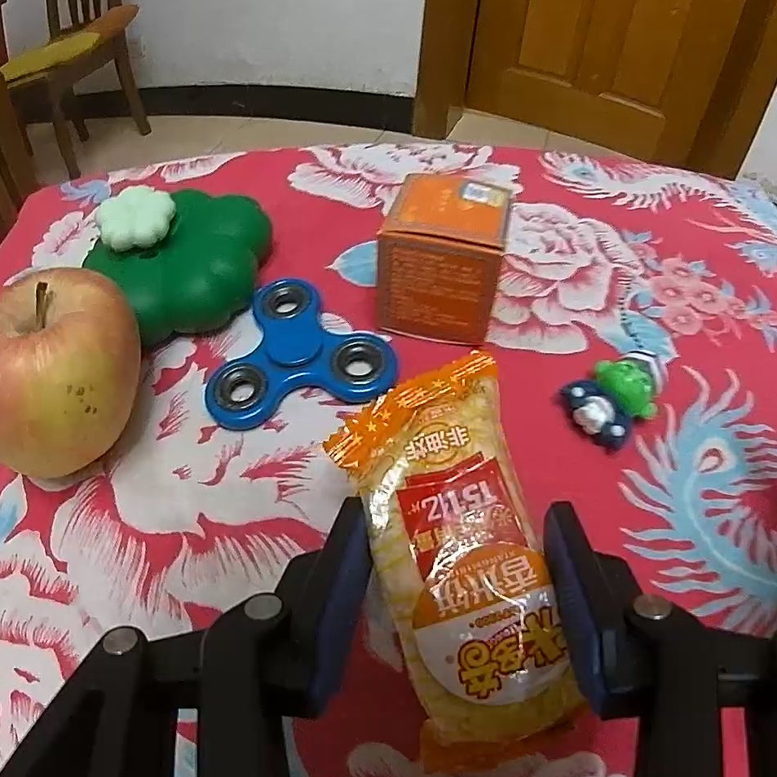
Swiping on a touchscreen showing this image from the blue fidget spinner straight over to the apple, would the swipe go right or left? Left
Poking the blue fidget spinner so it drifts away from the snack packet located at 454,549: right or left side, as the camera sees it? Right
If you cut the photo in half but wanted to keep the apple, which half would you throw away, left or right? Right
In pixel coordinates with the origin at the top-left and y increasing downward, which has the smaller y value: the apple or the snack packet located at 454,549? The apple
